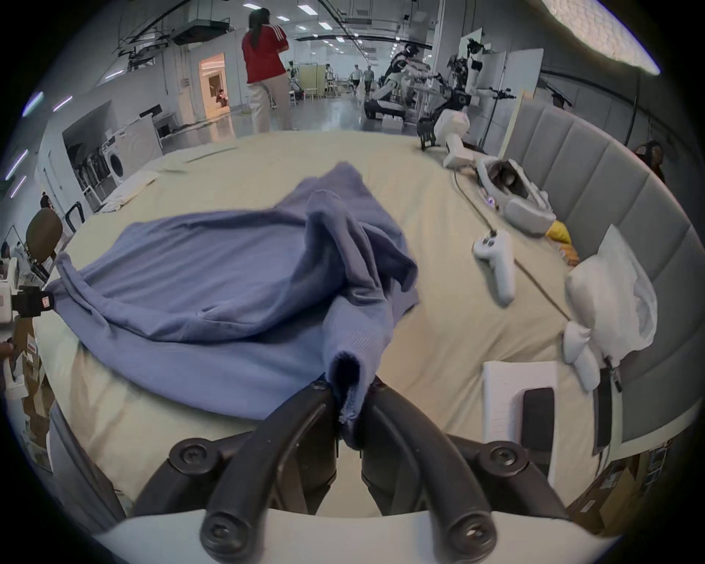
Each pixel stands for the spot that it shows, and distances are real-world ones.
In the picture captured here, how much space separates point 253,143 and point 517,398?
94.2 cm

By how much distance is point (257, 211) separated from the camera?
28.4 cm

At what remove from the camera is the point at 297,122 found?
2595 mm

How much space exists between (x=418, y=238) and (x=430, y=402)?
0.231 meters

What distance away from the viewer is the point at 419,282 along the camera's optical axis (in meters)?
0.261

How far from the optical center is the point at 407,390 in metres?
0.186

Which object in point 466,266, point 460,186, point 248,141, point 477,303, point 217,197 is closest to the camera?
point 477,303

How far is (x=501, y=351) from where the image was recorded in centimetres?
20.8

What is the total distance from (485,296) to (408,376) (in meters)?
0.163

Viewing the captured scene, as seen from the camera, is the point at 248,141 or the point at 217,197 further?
the point at 248,141

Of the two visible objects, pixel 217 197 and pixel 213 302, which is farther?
pixel 217 197

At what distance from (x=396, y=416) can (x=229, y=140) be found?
3.377 feet

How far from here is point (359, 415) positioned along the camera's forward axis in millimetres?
81

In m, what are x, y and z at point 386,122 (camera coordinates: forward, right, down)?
(2.451, 0.496, -2.346)

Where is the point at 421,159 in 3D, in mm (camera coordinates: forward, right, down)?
(530, 206, -366)

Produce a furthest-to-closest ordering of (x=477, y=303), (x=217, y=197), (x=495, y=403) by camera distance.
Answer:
(x=217, y=197)
(x=477, y=303)
(x=495, y=403)

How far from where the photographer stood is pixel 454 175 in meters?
0.479

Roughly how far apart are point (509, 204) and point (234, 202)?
22.33 inches

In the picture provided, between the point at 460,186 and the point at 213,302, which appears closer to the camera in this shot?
the point at 213,302

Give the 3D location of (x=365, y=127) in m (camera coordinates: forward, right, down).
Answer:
(2.432, 0.178, -2.198)

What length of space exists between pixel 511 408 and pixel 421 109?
169.26 inches

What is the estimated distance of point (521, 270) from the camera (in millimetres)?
289

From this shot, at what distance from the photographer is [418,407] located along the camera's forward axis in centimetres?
17.5
